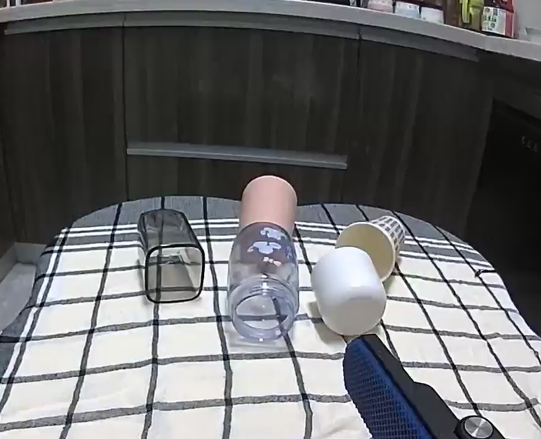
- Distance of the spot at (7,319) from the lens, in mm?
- Maybe 974 mm.
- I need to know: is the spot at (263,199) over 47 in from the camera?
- No.
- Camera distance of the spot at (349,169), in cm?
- Around 113.3 cm.
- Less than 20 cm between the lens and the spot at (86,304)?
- No.
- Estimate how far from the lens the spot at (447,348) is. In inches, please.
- Around 15.4 in.
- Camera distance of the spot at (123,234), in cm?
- Estimated at 52.6 cm.
